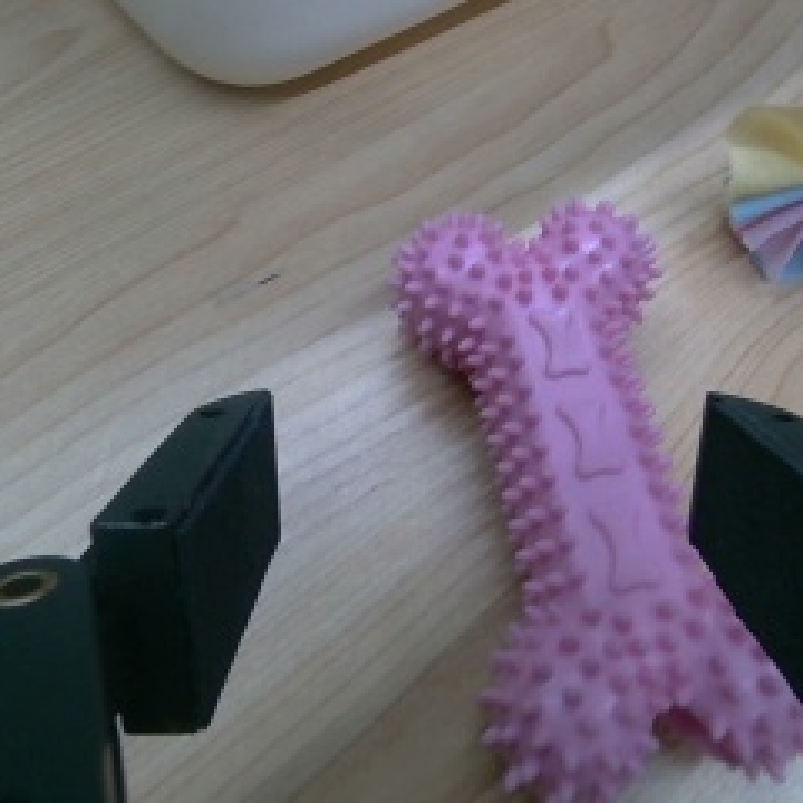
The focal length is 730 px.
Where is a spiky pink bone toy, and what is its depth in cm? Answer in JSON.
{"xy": [634, 654], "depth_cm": 11.5}
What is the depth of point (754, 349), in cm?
17.5
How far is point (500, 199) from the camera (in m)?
0.19
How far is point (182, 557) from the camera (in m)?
0.07
